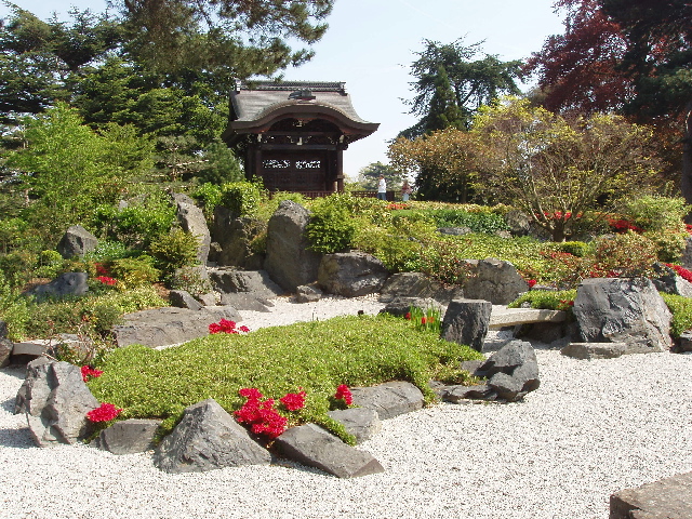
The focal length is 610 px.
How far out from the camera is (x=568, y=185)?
16.9 metres

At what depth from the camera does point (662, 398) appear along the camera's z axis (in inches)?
236

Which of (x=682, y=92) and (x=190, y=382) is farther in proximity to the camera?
(x=682, y=92)

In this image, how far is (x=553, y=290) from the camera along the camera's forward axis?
1045cm

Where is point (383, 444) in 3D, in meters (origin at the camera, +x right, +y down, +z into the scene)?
(0.30, 1.48, 4.91)

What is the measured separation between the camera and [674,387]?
634 cm

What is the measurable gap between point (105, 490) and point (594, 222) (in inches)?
622

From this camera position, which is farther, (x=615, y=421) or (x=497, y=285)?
(x=497, y=285)

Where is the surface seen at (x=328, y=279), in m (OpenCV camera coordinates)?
(-0.38, 0.42, 13.00)

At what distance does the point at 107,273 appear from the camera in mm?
11312

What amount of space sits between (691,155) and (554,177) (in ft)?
32.4

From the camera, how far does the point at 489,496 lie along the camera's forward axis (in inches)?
152

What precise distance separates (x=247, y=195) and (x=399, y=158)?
50.5ft

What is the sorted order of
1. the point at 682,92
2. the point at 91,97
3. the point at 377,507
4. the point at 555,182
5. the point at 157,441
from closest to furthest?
the point at 377,507 → the point at 157,441 → the point at 555,182 → the point at 682,92 → the point at 91,97

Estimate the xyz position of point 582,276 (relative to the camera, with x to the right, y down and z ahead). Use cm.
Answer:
(411, 29, 1070)

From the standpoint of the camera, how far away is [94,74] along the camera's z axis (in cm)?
2628

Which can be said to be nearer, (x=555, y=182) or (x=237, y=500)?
(x=237, y=500)

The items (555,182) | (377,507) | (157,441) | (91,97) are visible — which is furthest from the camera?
(91,97)

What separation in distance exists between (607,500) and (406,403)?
7.20ft

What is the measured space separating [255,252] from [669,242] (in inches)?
386

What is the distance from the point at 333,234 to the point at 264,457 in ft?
29.7

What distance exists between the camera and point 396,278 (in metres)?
12.3

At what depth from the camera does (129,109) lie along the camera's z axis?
2584 cm
